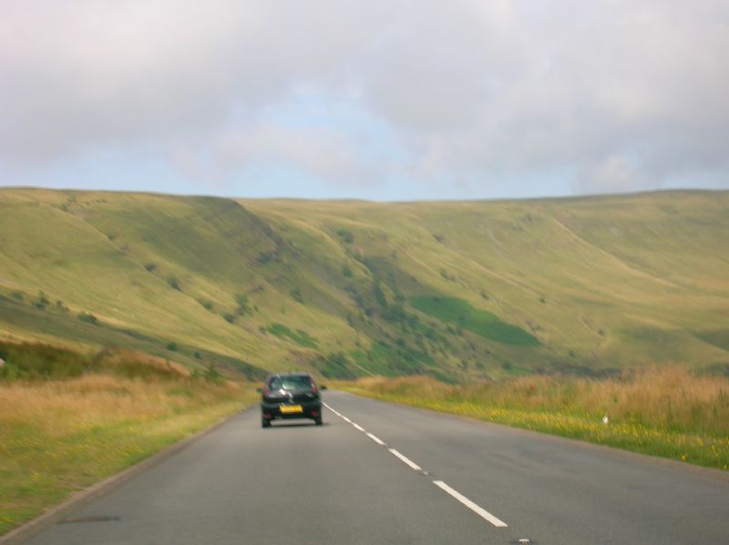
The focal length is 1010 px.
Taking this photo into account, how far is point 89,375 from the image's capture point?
5319 centimetres

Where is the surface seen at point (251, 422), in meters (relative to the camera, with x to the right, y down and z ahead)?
(-4.26, 5.62, 37.75)

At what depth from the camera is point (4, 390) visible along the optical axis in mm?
33219

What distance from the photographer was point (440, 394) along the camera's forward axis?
52.7m

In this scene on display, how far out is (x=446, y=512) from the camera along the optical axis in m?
12.5

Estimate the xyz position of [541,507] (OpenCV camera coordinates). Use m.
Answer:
(2.27, 3.01, 12.89)

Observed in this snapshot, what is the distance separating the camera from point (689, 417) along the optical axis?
24.2 metres

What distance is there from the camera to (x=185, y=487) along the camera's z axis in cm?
1593

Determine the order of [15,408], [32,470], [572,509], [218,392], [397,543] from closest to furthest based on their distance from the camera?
1. [397,543]
2. [572,509]
3. [32,470]
4. [15,408]
5. [218,392]

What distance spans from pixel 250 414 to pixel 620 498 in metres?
33.6

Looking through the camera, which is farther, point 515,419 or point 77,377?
point 77,377

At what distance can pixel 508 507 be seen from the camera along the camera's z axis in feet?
42.4

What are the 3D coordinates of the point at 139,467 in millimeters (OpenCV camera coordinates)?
(-4202, 3640, 18828)

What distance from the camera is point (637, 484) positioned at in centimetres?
1523

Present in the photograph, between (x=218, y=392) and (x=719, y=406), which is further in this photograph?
(x=218, y=392)

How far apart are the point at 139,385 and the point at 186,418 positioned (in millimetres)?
12753

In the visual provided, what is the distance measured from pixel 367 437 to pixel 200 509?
45.2 ft

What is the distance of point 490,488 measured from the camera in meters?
14.9

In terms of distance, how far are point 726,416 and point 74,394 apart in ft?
80.5

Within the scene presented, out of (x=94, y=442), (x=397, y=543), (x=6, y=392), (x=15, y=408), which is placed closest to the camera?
(x=397, y=543)

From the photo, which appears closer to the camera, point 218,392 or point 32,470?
point 32,470

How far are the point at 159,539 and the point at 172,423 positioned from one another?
832 inches

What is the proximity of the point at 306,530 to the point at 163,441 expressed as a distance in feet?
45.7
